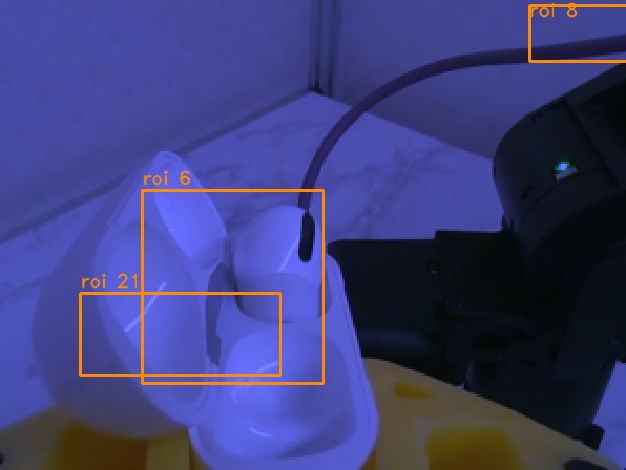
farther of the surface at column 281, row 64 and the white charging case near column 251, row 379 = surface at column 281, row 64
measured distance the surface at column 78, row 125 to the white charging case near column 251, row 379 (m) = 0.63
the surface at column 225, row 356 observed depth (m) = 0.07
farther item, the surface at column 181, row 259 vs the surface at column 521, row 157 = surface at column 521, row 157
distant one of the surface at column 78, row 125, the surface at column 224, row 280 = surface at column 78, row 125
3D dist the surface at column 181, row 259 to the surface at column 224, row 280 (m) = 0.01
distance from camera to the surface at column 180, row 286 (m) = 0.07
